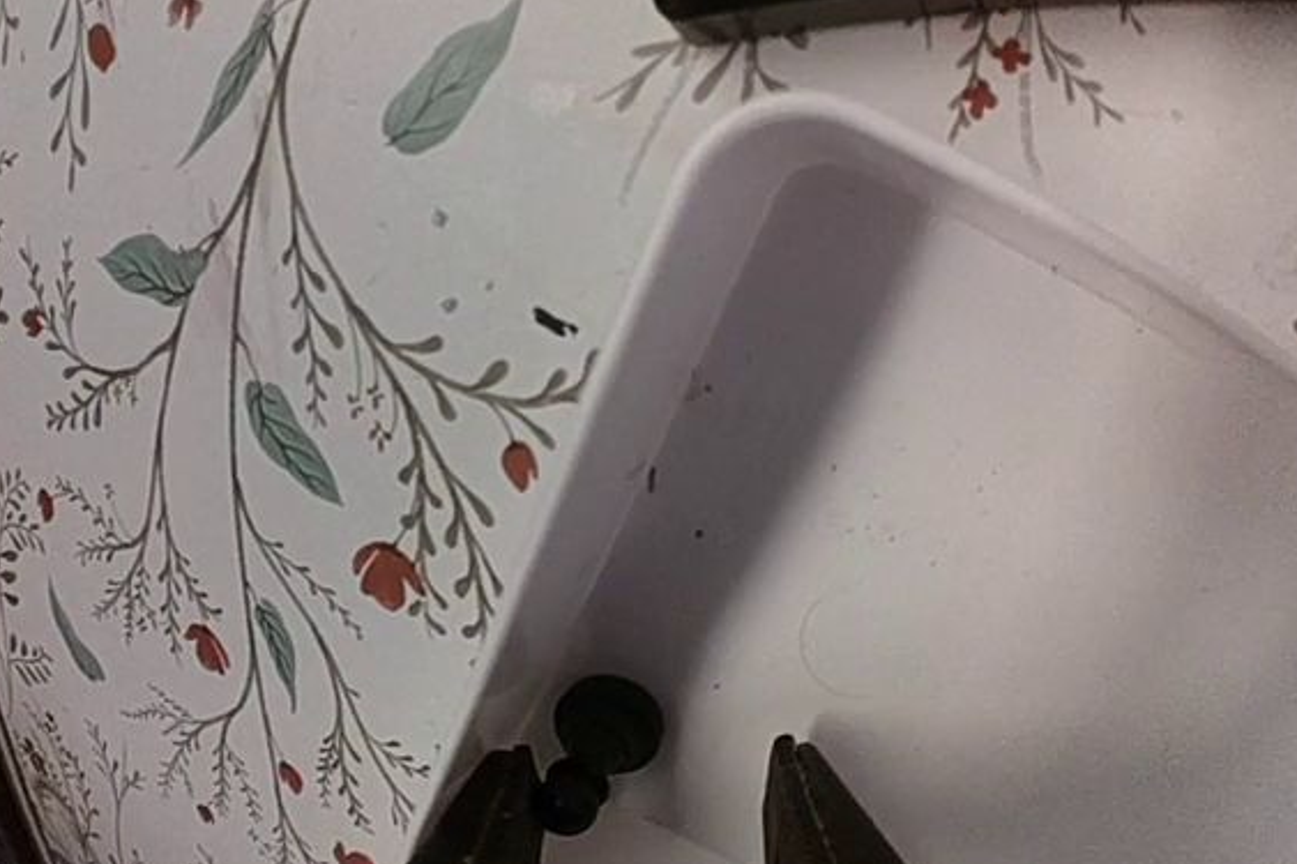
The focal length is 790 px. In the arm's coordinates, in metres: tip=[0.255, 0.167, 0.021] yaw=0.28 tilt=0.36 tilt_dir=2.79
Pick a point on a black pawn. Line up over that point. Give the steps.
Black pawn: at (611, 722)
Where the gripper would land: (671, 726)
Gap right in the image ≈ -0.008 m
Gap up in the image ≈ 0.001 m
Image right, in the arm's axes = (cos(yaw), sin(yaw)) = (cos(0.28), sin(0.28)) = (0.961, 0.276)
Image up, in the arm's axes = (-sin(yaw), cos(yaw)) = (-0.276, 0.961)
Move = gap right × image right + gap up × image up = -0.008 × (0.961, 0.276) + 0.001 × (-0.276, 0.961) = (-0.008, -0.001) m
New position = tip + move = (0.255, 0.167) + (-0.008, -0.001) = (0.247, 0.166) m
Distance to move = √((-0.008)² + (-0.001)²) = 0.008 m
Lined up already (within 0.02 m)? 0.008 < 0.02, so yes
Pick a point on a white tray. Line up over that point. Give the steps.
White tray: at (994, 521)
Where the gripper would land: (671, 726)
Gap right in the image ≈ 0.040 m
Gap up in the image ≈ 0.033 m
Image right, in the arm's axes = (cos(yaw), sin(yaw)) = (cos(0.28), sin(0.28)) = (0.961, 0.276)
Image up, in the arm's axes = (-sin(yaw), cos(yaw)) = (-0.276, 0.961)
Move = gap right × image right + gap up × image up = 0.040 × (0.961, 0.276) + 0.033 × (-0.276, 0.961) = (0.029, 0.043) m
New position = tip + move = (0.255, 0.167) + (0.029, 0.043) = (0.284, 0.210) m
Distance to move = √(0.029² + 0.043²) = 0.052 m
Lined up already (within 0.02 m)? 0.052 ≥ 0.02, so no
